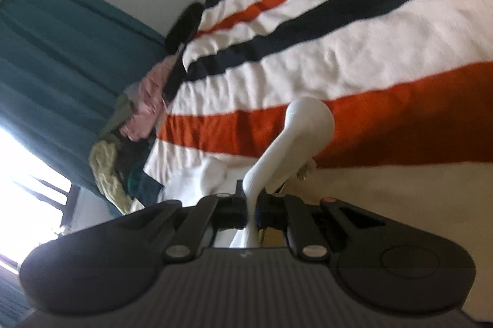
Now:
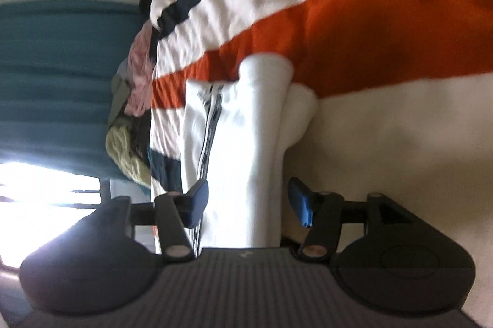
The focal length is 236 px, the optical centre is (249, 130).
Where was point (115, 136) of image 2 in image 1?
[102, 149]
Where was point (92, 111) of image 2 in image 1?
[88, 117]
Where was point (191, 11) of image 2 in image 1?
[228, 69]
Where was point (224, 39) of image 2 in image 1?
[257, 106]
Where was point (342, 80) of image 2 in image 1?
[346, 159]
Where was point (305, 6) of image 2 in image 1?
[333, 103]
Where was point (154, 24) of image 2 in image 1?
[185, 66]
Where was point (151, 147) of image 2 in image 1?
[147, 172]
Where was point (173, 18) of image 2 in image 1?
[206, 68]
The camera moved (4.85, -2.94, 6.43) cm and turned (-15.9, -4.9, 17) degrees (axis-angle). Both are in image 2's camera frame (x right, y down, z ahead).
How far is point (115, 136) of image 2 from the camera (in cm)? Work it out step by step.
Same point in image 1: (102, 149)
Lens distortion: too large to triangulate
Depth ≈ 134.3 cm
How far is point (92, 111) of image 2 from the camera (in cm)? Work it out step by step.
Same point in image 1: (88, 117)
Lens distortion: too large to triangulate
Depth ≈ 143.3 cm
